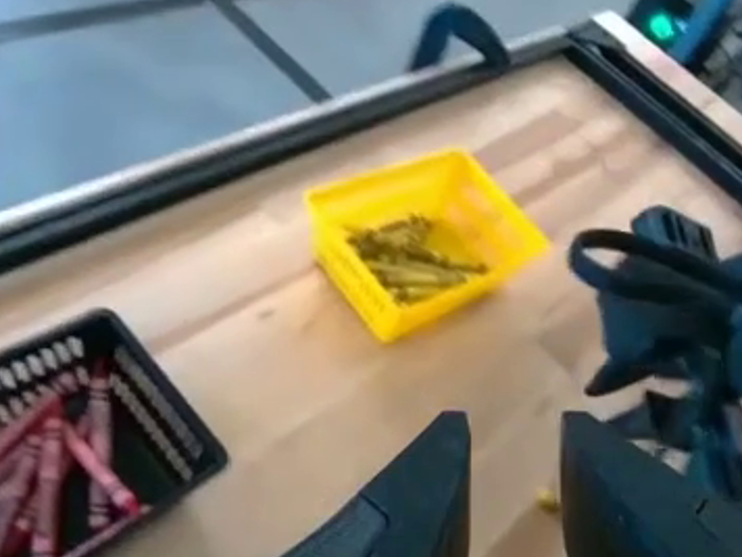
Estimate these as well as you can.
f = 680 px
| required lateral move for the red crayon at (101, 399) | Left |
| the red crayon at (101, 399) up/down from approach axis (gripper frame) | 10.3 centimetres down |
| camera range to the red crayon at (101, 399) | 35.9 centimetres |
